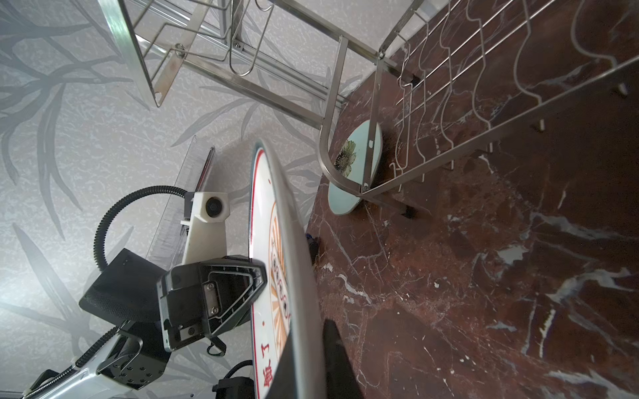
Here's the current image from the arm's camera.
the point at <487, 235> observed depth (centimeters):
22
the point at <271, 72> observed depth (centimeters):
74
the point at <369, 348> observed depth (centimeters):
31
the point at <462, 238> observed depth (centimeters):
24
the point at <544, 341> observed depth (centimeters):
16
